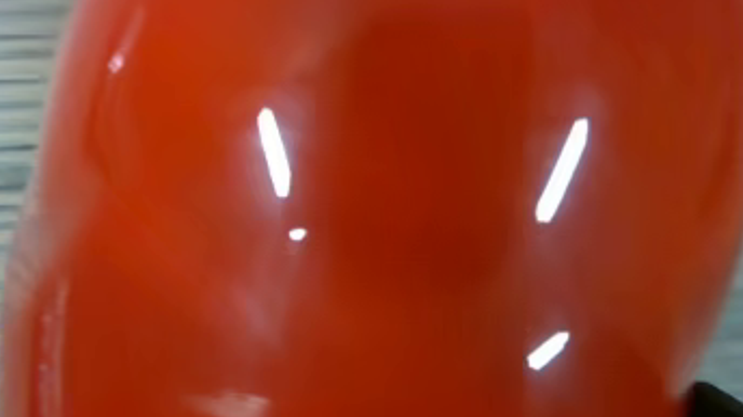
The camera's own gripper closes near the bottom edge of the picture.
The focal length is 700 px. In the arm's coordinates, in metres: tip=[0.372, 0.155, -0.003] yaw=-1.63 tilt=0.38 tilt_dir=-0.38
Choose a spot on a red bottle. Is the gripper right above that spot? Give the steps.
Red bottle: at (387, 210)
Spot straight below the gripper: (376, 414)
Error right in the image ~ 0.001 m
Error up in the image ~ 0.028 m
Image right, in the arm's axes = (cos(yaw), sin(yaw)) = (cos(-1.63), sin(-1.63)) = (-0.059, -0.998)
Image up, in the arm's axes = (-sin(yaw), cos(yaw)) = (0.998, -0.059)
Move = error right * image right + error up * image up = 0.001 * (-0.059, -0.998) + 0.028 * (0.998, -0.059) = (0.028, -0.003) m
Target = tip + move = (0.372, 0.155) + (0.028, -0.003) = (0.400, 0.152) m
Distance to move = sqrt(0.028**2 + (-0.003)**2) = 0.028 m
Lined up (within 0.02 m)? 0.028 >= 0.02, so no
